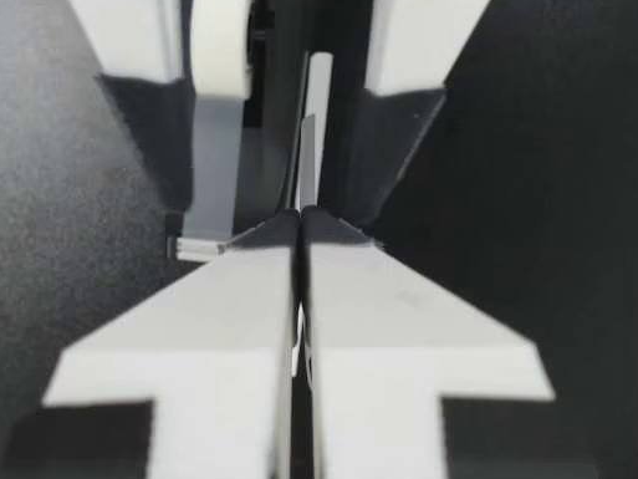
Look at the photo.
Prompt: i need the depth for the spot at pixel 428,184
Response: Approx. 36.2 centimeters.

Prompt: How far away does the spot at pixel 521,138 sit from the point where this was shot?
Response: Approx. 35.9 centimeters.

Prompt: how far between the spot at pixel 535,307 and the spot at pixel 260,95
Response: Approx. 15.9 centimeters.

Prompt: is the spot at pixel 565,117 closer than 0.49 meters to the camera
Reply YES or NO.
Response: YES.

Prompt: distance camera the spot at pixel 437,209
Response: Approx. 36.3 centimeters.

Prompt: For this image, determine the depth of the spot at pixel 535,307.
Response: Approx. 36.7 centimeters.

